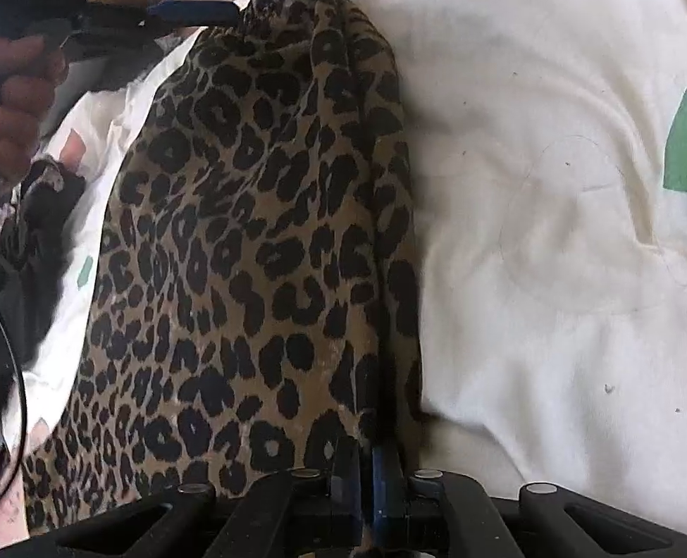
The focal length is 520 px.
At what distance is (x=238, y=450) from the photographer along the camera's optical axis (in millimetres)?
197

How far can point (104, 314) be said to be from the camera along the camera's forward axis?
332 millimetres

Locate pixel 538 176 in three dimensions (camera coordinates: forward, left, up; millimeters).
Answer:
(166, -66, 36)

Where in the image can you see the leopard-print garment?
[260,243]

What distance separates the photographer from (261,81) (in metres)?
0.275

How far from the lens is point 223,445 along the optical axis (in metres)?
0.203

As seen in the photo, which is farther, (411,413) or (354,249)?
(354,249)

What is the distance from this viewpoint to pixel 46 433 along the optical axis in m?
0.456

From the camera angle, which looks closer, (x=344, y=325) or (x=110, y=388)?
(x=344, y=325)

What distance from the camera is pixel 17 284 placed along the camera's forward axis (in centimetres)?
55.2

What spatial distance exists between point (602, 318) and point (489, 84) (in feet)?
0.391

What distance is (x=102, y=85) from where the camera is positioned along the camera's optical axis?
686 mm

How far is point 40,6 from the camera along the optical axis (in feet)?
0.685

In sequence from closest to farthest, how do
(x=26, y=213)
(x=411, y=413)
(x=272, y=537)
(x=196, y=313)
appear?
(x=272, y=537) < (x=411, y=413) < (x=196, y=313) < (x=26, y=213)

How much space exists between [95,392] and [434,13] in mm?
308

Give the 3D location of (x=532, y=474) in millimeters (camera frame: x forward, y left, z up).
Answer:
(117, -47, -48)

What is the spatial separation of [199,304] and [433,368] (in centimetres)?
12.9

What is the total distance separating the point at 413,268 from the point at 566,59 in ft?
0.331
